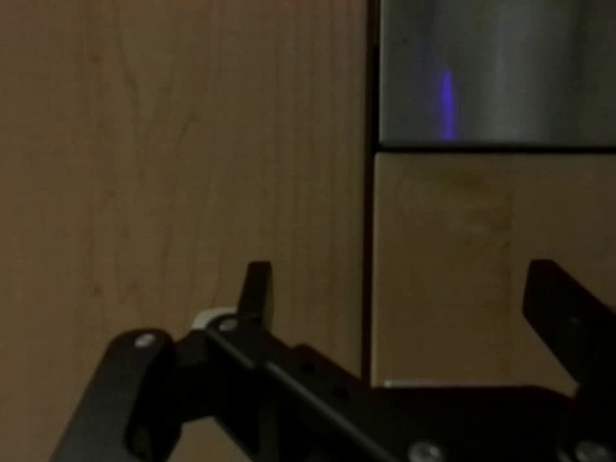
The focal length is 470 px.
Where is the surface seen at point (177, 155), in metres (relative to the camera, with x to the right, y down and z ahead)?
(-0.050, -0.029, 0.179)

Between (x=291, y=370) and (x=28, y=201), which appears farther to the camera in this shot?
(x=28, y=201)

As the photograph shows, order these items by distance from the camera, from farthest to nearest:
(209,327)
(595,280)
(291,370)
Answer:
(595,280) > (209,327) > (291,370)

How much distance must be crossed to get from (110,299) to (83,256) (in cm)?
2.0

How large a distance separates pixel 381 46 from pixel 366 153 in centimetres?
3.9

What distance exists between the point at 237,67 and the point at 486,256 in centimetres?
11.6

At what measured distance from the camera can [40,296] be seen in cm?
18.3

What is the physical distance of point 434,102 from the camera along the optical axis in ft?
0.55

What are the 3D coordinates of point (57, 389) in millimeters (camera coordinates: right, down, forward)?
(-96, 61, 182)

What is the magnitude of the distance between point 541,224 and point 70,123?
0.18 meters

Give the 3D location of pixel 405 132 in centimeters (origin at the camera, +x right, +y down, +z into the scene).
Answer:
(3.5, -3.6, 17.0)

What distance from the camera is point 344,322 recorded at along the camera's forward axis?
173mm

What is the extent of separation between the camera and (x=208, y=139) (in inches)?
7.02

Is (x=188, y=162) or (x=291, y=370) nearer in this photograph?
(x=291, y=370)

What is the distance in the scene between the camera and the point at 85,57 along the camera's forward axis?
7.27 inches

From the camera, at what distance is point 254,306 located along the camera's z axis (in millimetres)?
126

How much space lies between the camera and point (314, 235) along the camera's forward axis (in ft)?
0.57

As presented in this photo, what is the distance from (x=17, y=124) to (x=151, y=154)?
56 mm

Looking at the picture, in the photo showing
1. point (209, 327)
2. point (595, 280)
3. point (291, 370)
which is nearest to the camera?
point (291, 370)

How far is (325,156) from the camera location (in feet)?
0.57

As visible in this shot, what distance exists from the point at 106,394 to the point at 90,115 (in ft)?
0.42

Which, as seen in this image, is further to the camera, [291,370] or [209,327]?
[209,327]

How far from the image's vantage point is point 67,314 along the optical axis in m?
0.18
